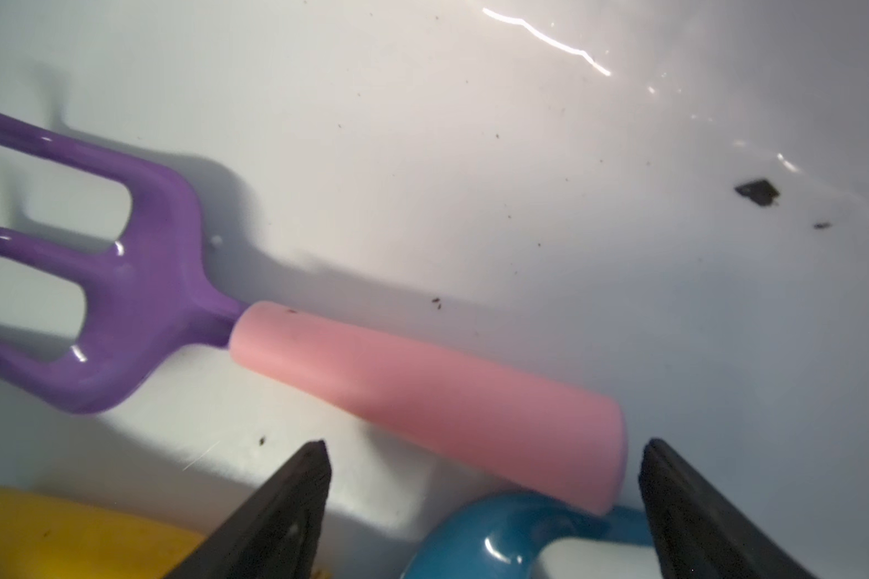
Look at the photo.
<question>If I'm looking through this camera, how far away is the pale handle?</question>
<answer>The range from the camera to the pale handle is 0.089 m.</answer>
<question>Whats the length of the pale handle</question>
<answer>In real life, the pale handle is about 0.102 m long.</answer>
